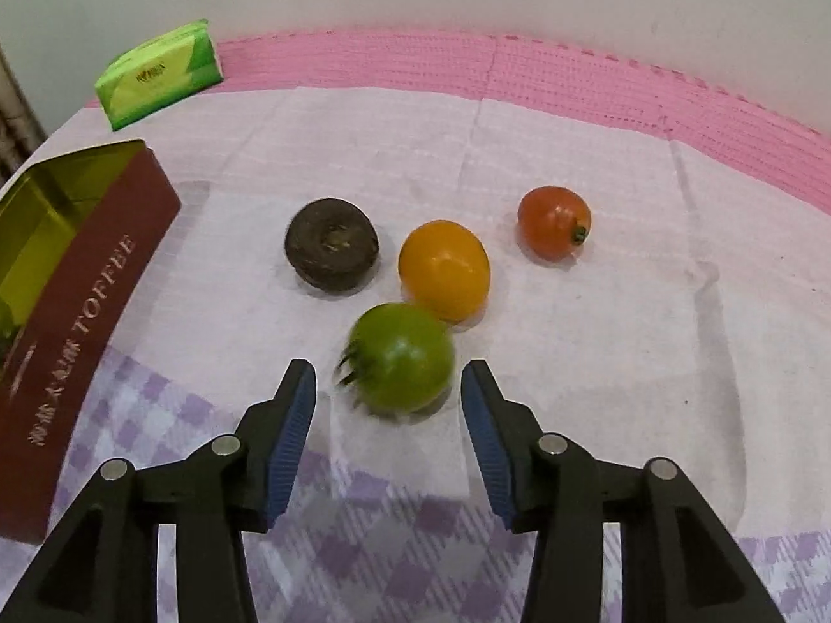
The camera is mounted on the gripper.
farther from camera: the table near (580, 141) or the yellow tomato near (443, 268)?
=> The table.
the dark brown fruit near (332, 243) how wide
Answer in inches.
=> ~1.6 in.
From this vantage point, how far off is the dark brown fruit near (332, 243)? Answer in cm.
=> ~15.8 cm.
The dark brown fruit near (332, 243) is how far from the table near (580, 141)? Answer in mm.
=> ~172 mm.
